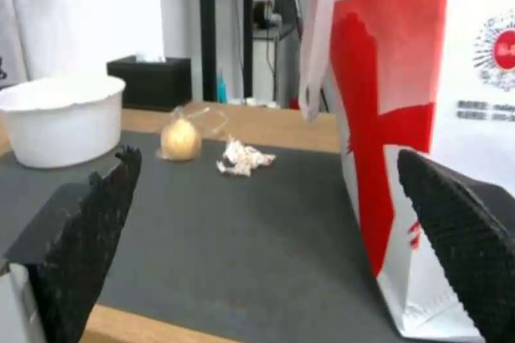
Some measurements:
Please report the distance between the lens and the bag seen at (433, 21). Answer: 238 millimeters
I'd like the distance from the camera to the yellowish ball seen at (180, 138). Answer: 587 millimeters
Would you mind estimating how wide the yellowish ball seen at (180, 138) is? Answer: 76 millimeters
